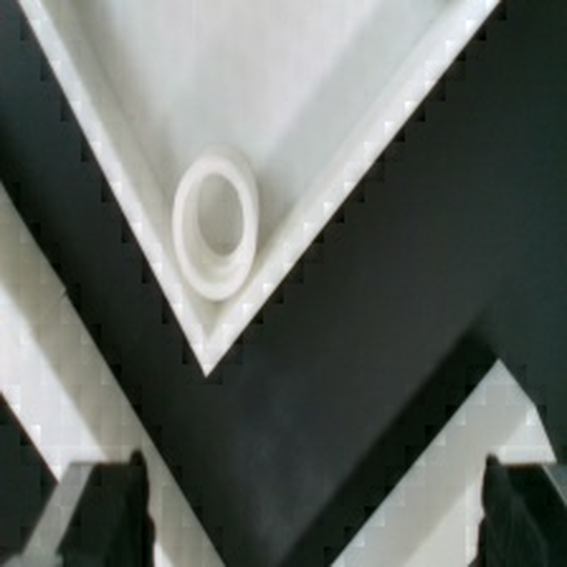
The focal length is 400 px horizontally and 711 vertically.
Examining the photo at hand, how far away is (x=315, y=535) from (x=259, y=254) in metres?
0.093

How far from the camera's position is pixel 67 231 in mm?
182

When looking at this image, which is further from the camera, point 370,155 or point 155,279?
point 155,279

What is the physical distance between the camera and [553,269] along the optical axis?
19.6cm

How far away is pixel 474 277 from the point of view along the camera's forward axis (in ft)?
0.635

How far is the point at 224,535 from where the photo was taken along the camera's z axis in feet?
0.689

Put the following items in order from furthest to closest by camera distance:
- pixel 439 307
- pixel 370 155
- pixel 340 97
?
pixel 439 307 → pixel 340 97 → pixel 370 155

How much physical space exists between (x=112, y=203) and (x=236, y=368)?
7.1 centimetres

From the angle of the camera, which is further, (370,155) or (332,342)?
(332,342)

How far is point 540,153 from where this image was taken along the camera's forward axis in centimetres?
18.6

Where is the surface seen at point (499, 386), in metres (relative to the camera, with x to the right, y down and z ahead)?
(0.102, 0.029, 0.193)

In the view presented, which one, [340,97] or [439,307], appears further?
[439,307]

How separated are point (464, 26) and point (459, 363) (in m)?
0.096

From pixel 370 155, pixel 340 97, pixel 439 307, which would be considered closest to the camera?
pixel 370 155

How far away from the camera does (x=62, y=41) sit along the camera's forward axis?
14.1 centimetres

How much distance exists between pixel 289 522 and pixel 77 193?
0.449 feet

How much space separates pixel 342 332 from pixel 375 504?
0.058m

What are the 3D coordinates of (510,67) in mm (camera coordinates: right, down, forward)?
(99, -53, 179)

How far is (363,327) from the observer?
195mm

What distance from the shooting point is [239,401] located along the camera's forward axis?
198 mm

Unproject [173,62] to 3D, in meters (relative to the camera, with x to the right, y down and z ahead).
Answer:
(-0.048, -0.052, 0.169)

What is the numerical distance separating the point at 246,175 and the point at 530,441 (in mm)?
141

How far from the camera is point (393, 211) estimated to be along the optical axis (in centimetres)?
18.6
